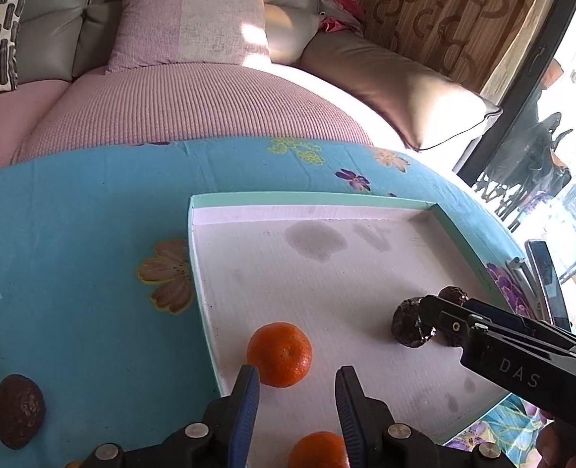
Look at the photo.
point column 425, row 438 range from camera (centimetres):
6.1
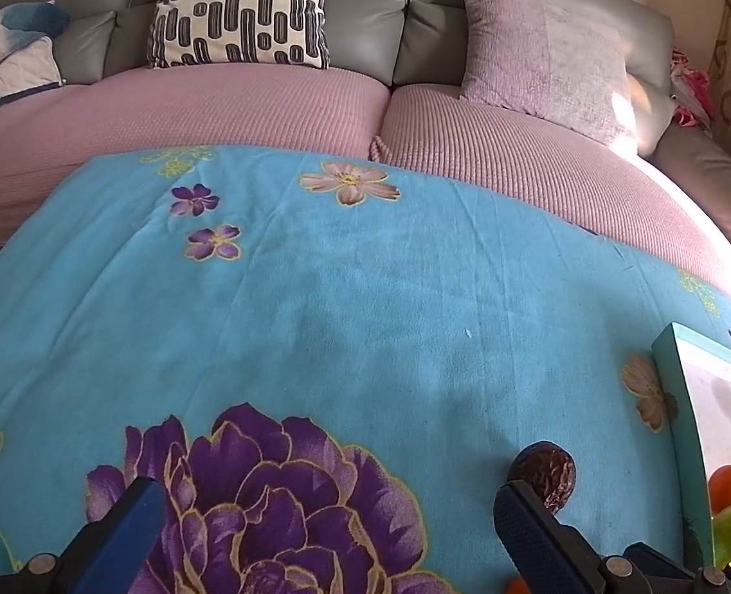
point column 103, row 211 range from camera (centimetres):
27.5
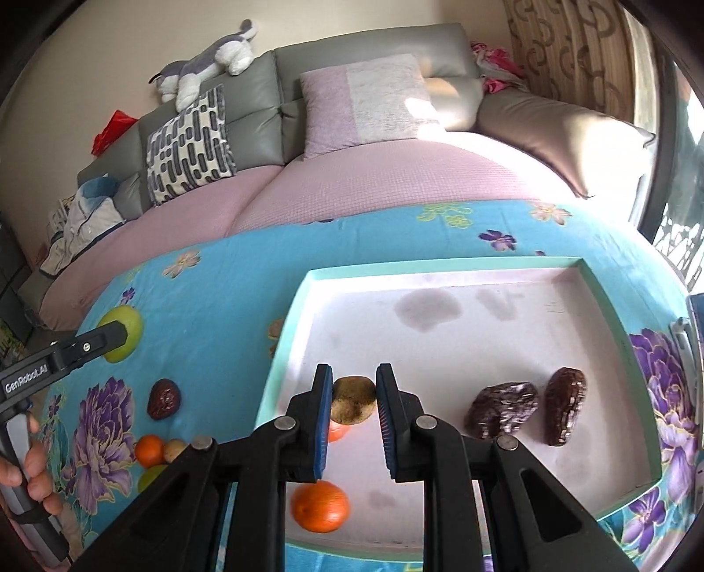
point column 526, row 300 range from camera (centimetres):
22.0
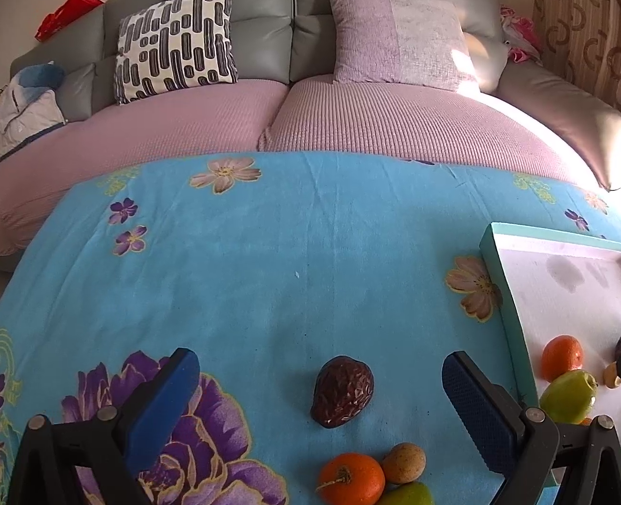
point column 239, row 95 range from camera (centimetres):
62.3
